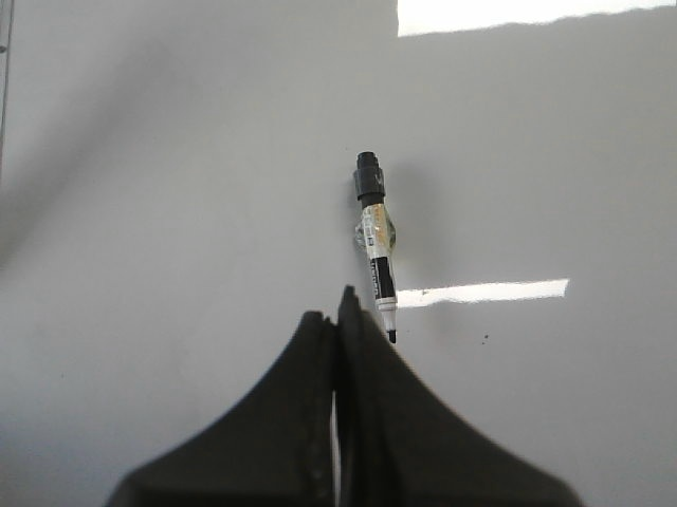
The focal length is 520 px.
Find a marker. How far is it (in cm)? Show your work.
Pixel: (374, 231)
Edge pixels: (371, 152), (379, 313)
Apparent span = sqrt((379 - 371)**2 + (313 - 152)**2) = 161 px
Physical span ~ 11.6 cm
Distance from the camera = focal length * physical span / apparent span = 520 * 11.6 / 161 = 37.5 cm
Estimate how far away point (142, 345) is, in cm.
37.7
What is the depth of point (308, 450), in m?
0.064
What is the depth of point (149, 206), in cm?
40.3
